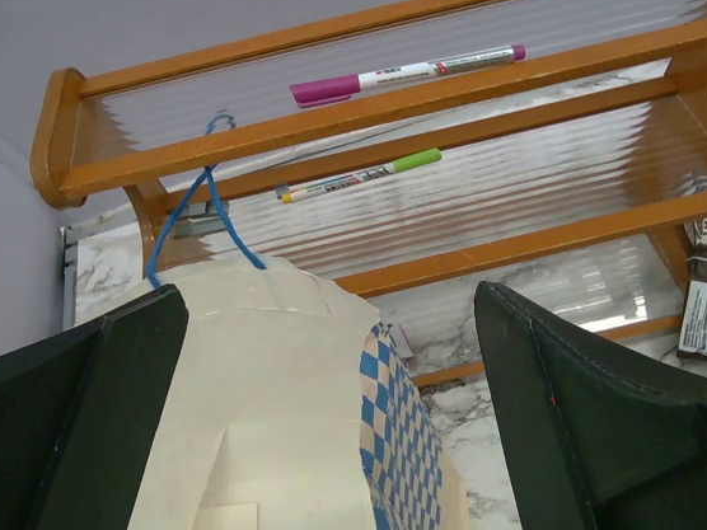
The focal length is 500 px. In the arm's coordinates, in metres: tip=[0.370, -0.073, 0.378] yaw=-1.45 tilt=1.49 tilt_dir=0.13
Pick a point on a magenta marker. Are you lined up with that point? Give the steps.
Magenta marker: pixel (329, 90)
Spot straight below the gripper: (363, 390)
Gap right in the image ≈ -0.013 m
Gap up in the image ≈ 0.173 m
Image right, in the arm's axes = (cos(yaw), sin(yaw)) = (cos(-1.45), sin(-1.45)) = (0.121, -0.993)
Image up, in the arm's axes = (-sin(yaw), cos(yaw)) = (0.993, 0.121)
Move = gap right * image right + gap up * image up = -0.013 * (0.121, -0.993) + 0.173 * (0.993, 0.121) = (0.170, 0.034) m
Goal = tip + move = (0.370, -0.073) + (0.170, 0.034) = (0.540, -0.039) m
Length of the move = sqrt(0.170^2 + 0.034^2) = 0.173 m
Lined up (within 0.02 m)? 0.173 >= 0.02, so no
